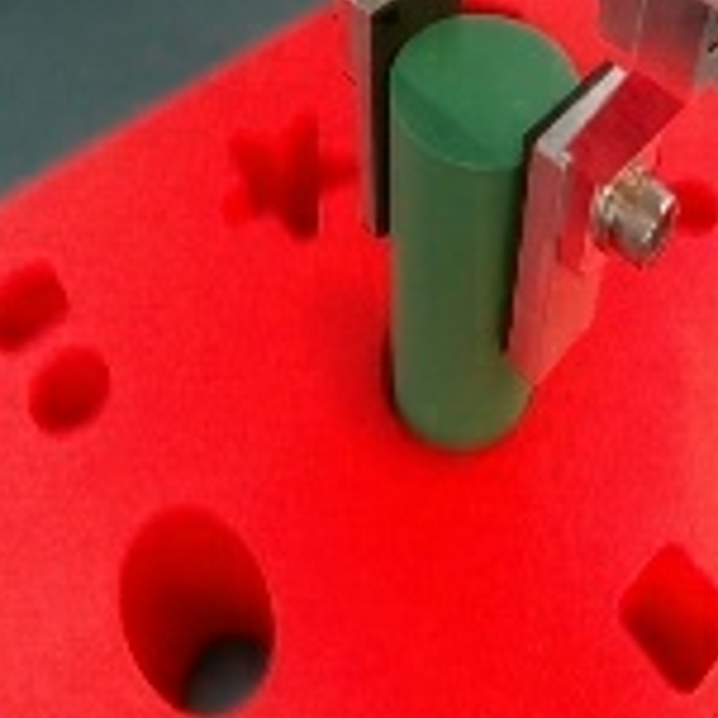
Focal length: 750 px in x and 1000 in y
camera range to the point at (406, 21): 126 mm
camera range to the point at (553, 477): 154 mm
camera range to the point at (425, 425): 156 mm
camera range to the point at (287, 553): 150 mm
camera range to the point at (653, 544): 145 mm
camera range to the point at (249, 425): 165 mm
